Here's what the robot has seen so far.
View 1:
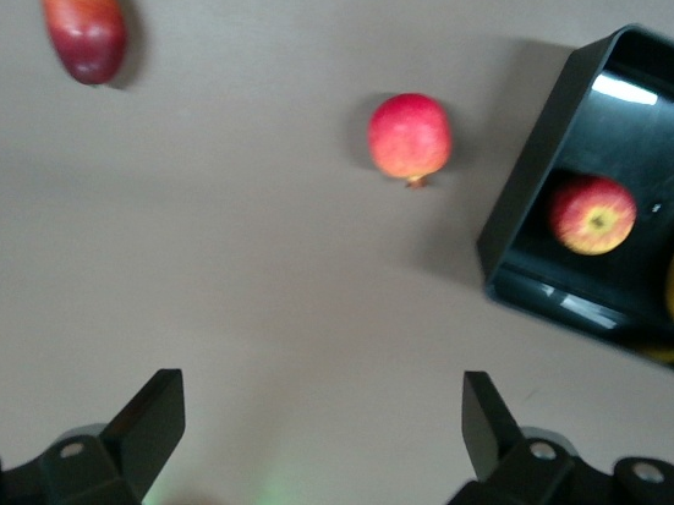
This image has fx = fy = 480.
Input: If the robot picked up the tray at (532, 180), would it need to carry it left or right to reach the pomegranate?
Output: left
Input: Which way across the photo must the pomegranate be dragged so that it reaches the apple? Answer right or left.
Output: right
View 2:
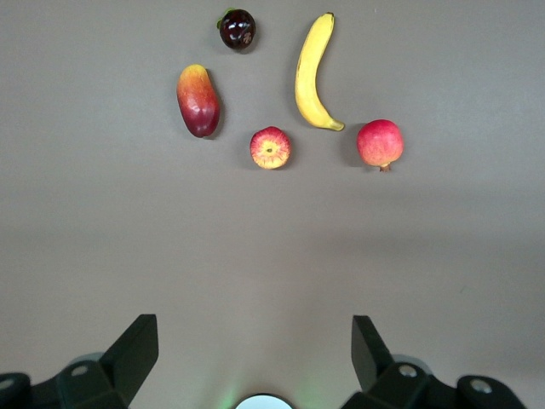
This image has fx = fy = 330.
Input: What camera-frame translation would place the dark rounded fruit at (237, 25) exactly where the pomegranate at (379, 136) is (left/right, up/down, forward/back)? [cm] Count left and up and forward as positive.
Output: (-23, -18, 0)
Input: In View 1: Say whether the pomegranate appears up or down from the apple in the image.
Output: up
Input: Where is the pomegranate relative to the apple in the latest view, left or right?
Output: right
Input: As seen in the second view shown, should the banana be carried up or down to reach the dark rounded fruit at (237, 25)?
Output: up
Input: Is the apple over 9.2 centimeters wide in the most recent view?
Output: no
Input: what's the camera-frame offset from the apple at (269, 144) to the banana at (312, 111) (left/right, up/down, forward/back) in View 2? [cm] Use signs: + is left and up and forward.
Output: (-7, 6, 1)
